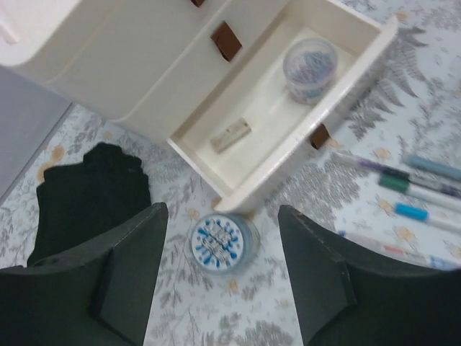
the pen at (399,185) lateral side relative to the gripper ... right
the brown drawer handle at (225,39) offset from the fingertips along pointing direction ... 19.5 cm
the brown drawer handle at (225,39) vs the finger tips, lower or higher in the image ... higher
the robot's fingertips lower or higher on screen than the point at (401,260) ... higher
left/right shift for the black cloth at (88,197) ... left: 20.4 cm
